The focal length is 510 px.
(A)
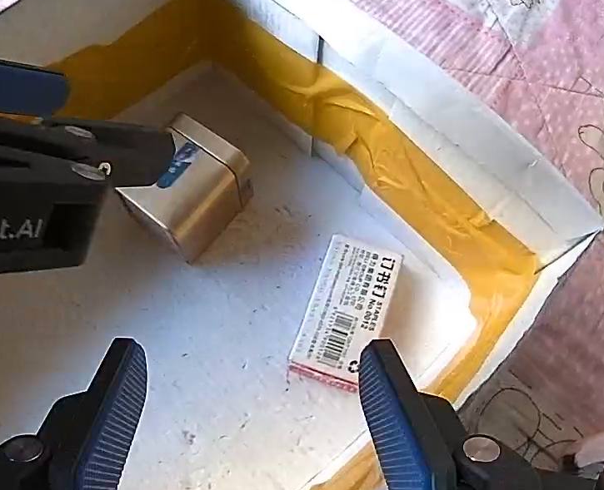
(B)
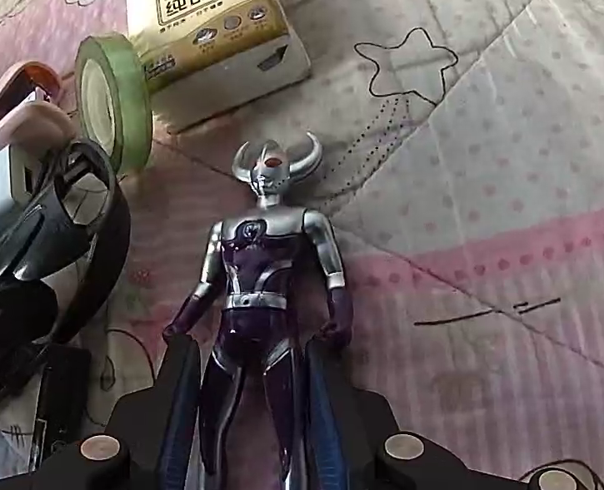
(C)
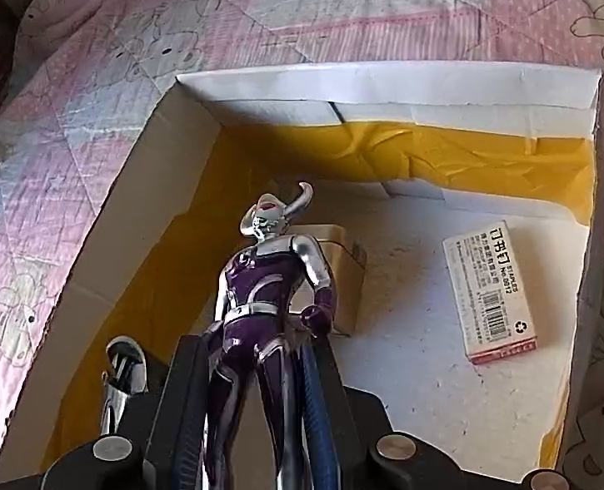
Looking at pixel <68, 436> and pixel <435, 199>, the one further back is pixel <435, 199>.
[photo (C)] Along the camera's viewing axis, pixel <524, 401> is 0.23 metres out.
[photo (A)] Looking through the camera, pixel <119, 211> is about 0.28 metres away.
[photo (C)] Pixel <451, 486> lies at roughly 0.07 metres from the camera.
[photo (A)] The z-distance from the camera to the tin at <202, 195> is 0.24 metres.
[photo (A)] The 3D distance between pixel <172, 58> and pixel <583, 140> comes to 0.28 metres.
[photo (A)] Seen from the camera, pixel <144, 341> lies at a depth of 0.26 metres.
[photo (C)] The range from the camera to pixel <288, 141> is 0.29 metres.
